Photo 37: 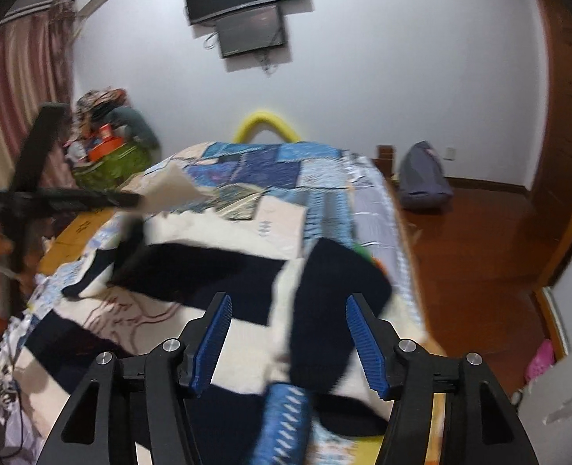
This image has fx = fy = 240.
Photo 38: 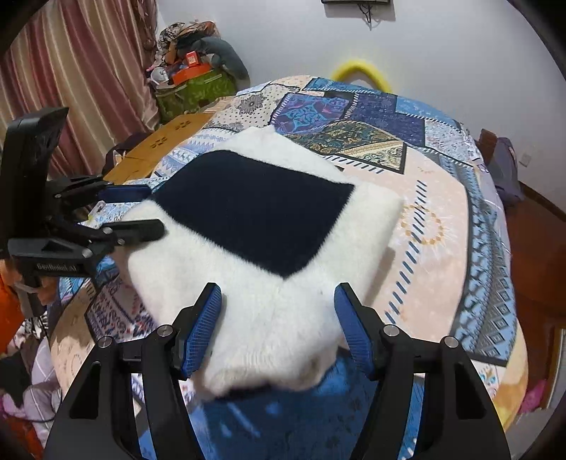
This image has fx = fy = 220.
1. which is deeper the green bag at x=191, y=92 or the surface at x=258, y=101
the green bag at x=191, y=92
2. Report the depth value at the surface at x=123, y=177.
approx. 61.4 centimeters
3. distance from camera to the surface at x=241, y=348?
approx. 10.1 centimeters
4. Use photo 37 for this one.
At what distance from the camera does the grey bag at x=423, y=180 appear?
approx. 116.5 centimeters
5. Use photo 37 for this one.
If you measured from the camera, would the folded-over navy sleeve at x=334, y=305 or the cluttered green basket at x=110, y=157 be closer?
the folded-over navy sleeve
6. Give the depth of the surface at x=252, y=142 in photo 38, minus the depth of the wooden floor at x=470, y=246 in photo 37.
-76.8 centimeters
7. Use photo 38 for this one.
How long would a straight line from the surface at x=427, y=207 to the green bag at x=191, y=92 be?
approx. 159.7 centimeters
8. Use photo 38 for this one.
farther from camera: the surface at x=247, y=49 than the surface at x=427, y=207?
yes
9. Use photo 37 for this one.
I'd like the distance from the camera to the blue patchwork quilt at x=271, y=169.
approx. 70.1 centimeters
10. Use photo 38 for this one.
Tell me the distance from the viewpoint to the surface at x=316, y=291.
approx. 12.0 centimeters
